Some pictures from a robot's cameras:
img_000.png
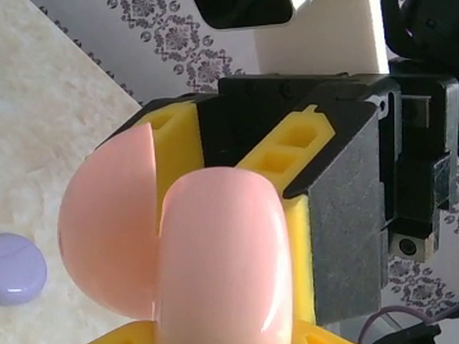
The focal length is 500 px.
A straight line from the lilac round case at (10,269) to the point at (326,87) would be 252 mm long.
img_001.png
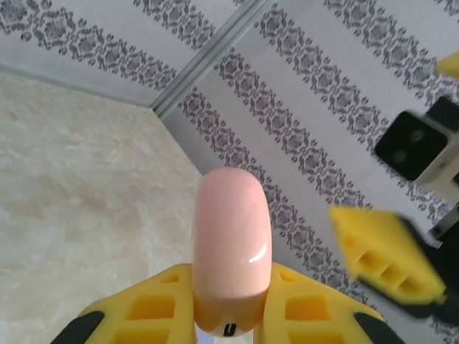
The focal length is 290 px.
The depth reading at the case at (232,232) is 71 mm.
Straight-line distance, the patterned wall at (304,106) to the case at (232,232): 627 mm.
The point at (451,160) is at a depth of 189 mm.
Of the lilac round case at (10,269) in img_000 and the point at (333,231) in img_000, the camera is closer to the point at (333,231) in img_000.
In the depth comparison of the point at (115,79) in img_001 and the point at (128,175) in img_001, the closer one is the point at (128,175) in img_001.
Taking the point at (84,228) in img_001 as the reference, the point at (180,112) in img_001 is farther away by 445 mm.
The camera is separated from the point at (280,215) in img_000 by 80 mm.
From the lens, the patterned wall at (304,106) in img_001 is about 653 mm away.
